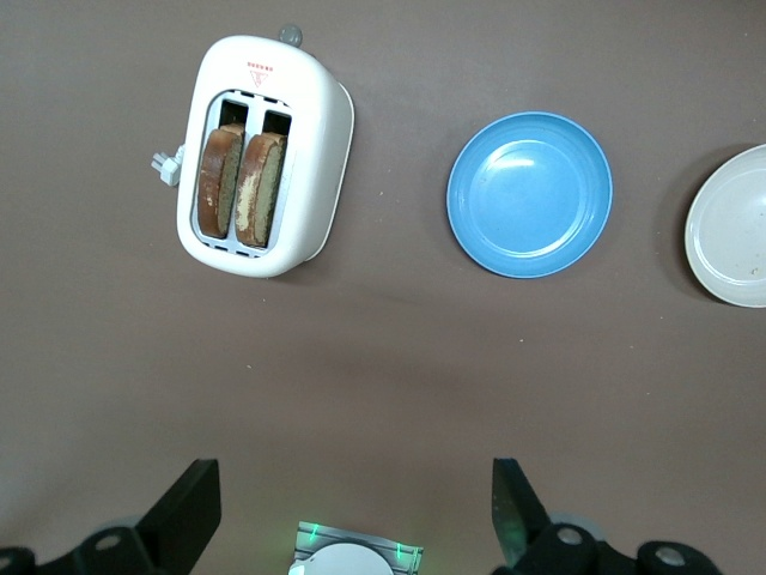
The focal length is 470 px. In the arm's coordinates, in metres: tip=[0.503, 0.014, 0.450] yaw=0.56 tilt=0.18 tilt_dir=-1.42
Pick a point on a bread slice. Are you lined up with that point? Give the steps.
Bread slice: at (259, 173)
Going straight down, the gripper lands at: (404, 251)
Gap right in the picture ≈ -0.117 m
Gap up in the picture ≈ 0.103 m
Picture right, in the arm's axes = (cos(yaw), sin(yaw)) = (cos(0.56), sin(0.56)) = (0.847, 0.531)
Picture up, in the arm's axes = (-sin(yaw), cos(yaw)) = (-0.531, 0.847)
Move = gap right * picture right + gap up * picture up = -0.117 * (0.847, 0.531) + 0.103 * (-0.531, 0.847) = (-0.154, 0.025) m
Target = tip + move = (0.503, 0.014) + (-0.154, 0.025) = (0.349, 0.039) m
Length of the move = sqrt((-0.154)^2 + 0.025^2) = 0.156 m
Lined up (within 0.02 m)? 0.156 >= 0.02, so no
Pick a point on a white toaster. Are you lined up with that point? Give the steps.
White toaster: at (261, 84)
Going straight down, the gripper lands at: (404, 251)
Gap right in the picture ≈ -0.122 m
Gap up in the picture ≈ 0.182 m
Picture right, in the arm's axes = (cos(yaw), sin(yaw)) = (cos(0.56), sin(0.56)) = (0.847, 0.531)
Picture up, in the arm's axes = (-sin(yaw), cos(yaw)) = (-0.531, 0.847)
Move = gap right * picture right + gap up * picture up = -0.122 * (0.847, 0.531) + 0.182 * (-0.531, 0.847) = (-0.200, 0.089) m
Target = tip + move = (0.503, 0.014) + (-0.200, 0.089) = (0.303, 0.103) m
Length of the move = sqrt((-0.200)^2 + 0.089^2) = 0.219 m
Lined up (within 0.02 m)? 0.219 >= 0.02, so no
